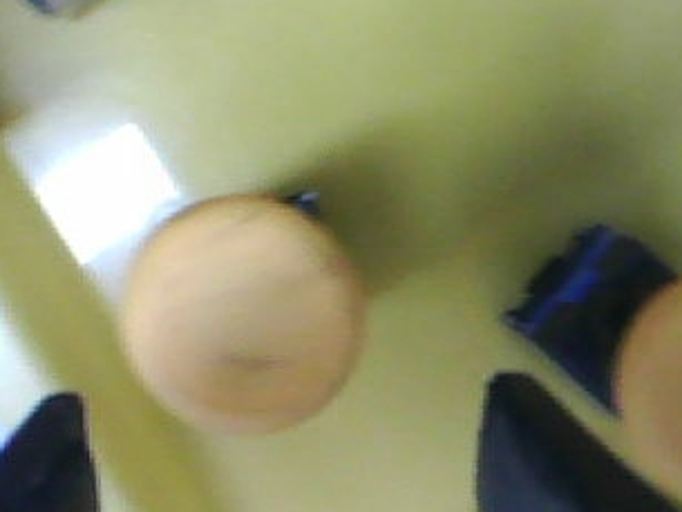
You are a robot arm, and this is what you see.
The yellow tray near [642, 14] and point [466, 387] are 9 centimeters apart.
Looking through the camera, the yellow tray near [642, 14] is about 25 centimeters away.
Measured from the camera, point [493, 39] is 25 centimeters away.
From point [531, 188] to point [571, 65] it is 3 centimeters.
